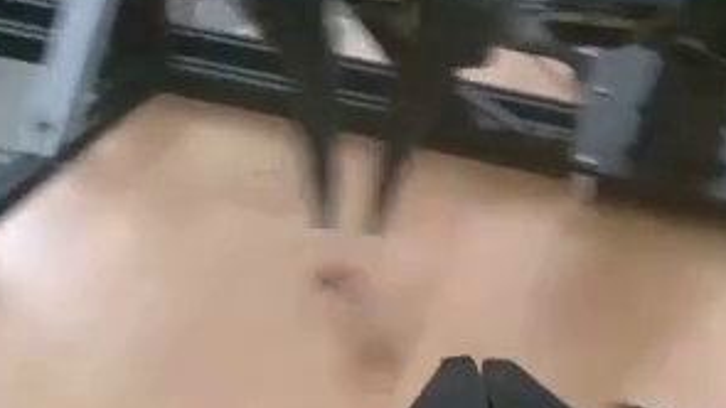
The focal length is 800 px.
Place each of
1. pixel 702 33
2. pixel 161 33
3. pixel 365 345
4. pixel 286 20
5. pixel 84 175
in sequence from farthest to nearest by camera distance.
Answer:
pixel 161 33, pixel 84 175, pixel 702 33, pixel 365 345, pixel 286 20

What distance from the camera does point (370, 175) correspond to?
490 mm

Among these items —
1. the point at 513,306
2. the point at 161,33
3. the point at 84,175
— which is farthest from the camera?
the point at 161,33

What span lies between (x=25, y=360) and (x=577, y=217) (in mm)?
304

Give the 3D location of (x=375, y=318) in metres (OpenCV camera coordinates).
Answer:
(0.006, 0.055, 0.382)

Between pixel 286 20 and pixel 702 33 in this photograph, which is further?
pixel 702 33

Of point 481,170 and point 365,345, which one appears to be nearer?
point 365,345

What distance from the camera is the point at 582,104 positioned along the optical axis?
54.4 cm

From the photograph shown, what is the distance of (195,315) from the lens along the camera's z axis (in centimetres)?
37.6

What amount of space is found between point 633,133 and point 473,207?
11.9 centimetres

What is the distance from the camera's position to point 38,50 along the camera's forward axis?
0.581 m

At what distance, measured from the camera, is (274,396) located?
33.7 centimetres

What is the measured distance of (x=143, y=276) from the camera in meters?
0.398

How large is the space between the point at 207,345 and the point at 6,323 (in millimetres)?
92

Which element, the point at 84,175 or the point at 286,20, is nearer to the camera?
the point at 286,20

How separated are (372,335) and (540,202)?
160 mm

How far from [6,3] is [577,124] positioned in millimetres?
425

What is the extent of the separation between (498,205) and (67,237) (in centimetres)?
23.8

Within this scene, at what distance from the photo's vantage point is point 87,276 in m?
0.395

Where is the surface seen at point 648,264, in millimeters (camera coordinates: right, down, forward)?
(157, 33, 434)

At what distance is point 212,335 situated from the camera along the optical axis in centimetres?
36.5

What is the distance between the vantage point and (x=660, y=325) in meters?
0.393

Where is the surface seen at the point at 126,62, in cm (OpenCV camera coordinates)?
(-15.4, -9.1, 54.5)
